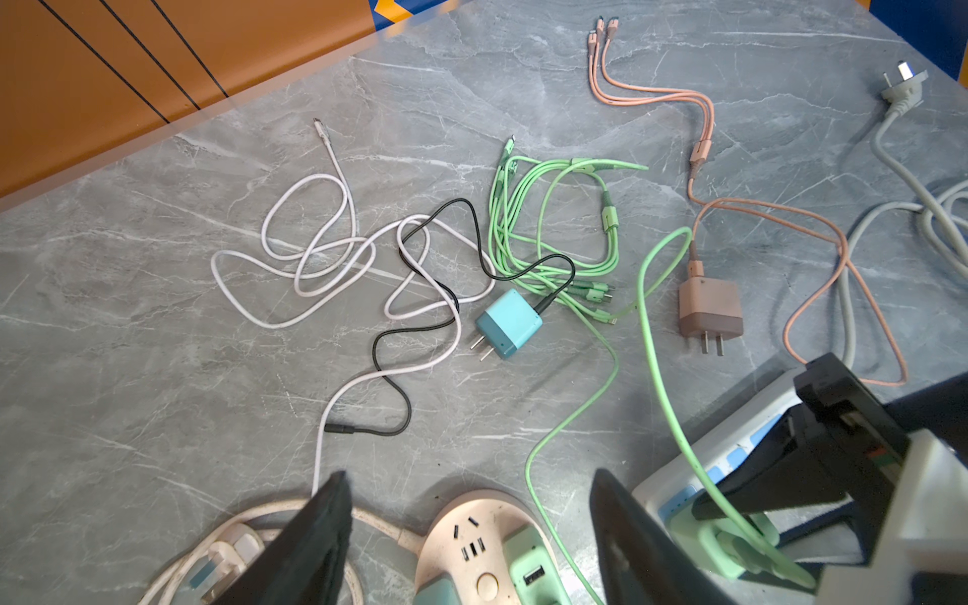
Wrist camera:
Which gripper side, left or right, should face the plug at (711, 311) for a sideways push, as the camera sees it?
Right

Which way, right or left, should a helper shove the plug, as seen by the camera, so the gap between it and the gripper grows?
Right

